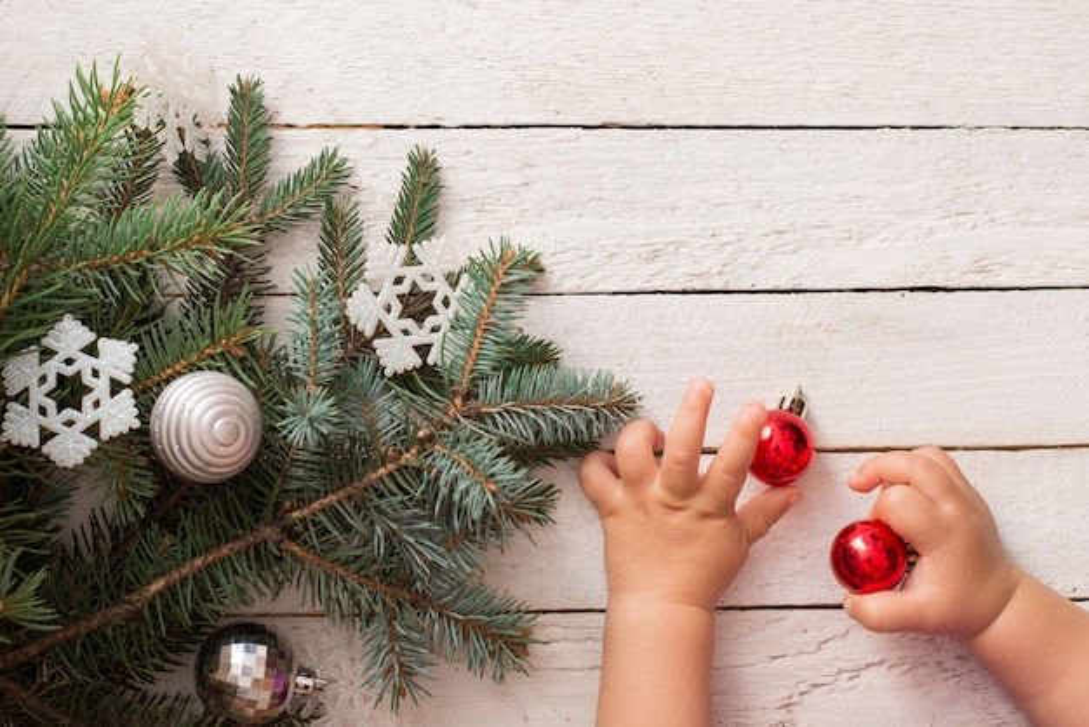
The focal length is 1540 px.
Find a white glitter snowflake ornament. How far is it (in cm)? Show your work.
Pixel: (394, 294)
Endpoints: (385, 371), (430, 239)
Size in pixels = sqrt((430 - 385)^2 + (371 - 239)^2) = 139 px
Actual size: about 6.6 cm
Depth = focal length * actual size / size in pixels = 1540 * 6.6 / 139 = 73.1 cm
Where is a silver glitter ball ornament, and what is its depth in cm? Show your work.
Pixel: (206, 426)
Endpoints: (169, 468), (242, 385)
Size in pixels = sqrt((242 - 169)^2 + (468 - 385)^2) = 111 px
Actual size: about 4.7 cm
Depth = focal length * actual size / size in pixels = 1540 * 4.7 / 111 = 65.2 cm
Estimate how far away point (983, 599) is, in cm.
74.4
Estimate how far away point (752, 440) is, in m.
0.727
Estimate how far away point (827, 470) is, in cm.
78.4
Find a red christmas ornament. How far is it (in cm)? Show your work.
Pixel: (783, 444)
Endpoints: (773, 486), (799, 388)
Size in pixels = sqrt((799 - 773)^2 + (486 - 388)^2) = 101 px
Actual size: about 4.9 cm
Depth = focal length * actual size / size in pixels = 1540 * 4.9 / 101 = 74.7 cm
